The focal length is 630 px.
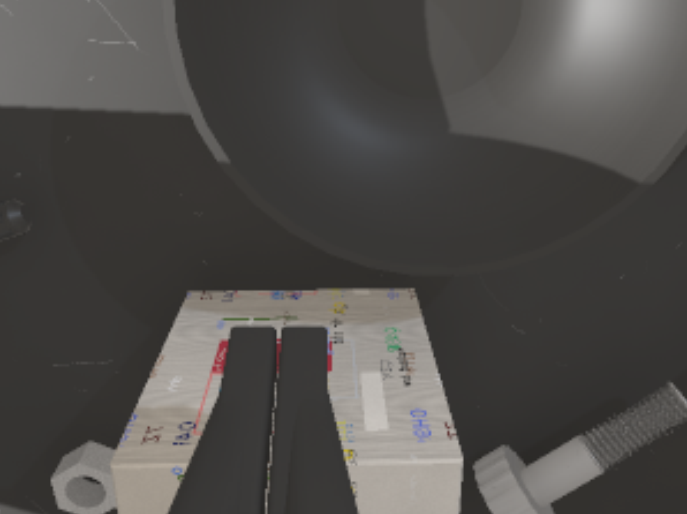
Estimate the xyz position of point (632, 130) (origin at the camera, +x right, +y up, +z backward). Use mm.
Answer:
(87, 38, -187)

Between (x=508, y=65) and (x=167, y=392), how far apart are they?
0.150 m

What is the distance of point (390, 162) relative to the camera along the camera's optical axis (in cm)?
21.1

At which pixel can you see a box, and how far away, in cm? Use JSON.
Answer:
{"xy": [374, 429], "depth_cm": 16.9}

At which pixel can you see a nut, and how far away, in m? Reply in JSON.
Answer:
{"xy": [84, 489], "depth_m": 0.275}

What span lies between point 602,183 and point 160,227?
15.3cm

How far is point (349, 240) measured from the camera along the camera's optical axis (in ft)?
0.618

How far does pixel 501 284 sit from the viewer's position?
0.246 m

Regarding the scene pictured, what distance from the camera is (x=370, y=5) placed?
0.200 m

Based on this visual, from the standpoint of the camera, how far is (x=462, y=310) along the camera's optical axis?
0.821 ft

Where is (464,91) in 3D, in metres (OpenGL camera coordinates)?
(0.041, 0.057, -0.212)

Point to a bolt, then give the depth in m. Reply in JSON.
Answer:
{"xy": [568, 469], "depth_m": 0.251}

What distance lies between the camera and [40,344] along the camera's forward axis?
0.252 m

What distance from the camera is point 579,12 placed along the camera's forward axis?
0.197 m

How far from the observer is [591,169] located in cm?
19.3
